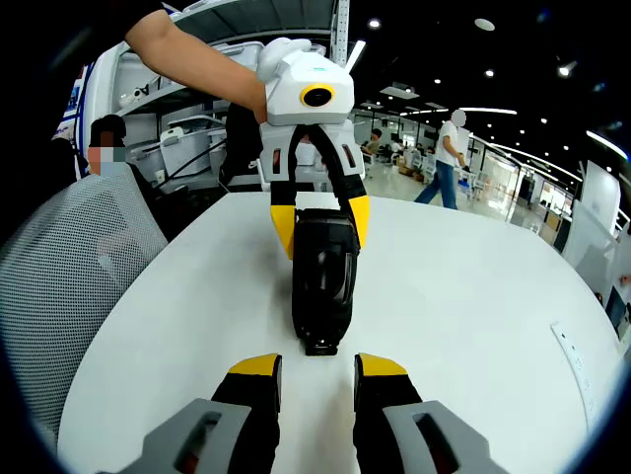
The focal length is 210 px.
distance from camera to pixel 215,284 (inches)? Approximately 8.0 in.
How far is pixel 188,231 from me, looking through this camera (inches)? It's roughly 11.8 in from the lens.
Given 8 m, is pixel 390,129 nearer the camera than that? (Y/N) Y
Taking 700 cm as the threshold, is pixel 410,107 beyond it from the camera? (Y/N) N
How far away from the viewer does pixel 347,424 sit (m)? Looks like 0.100 m.
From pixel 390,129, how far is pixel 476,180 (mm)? Just about 2626 mm.
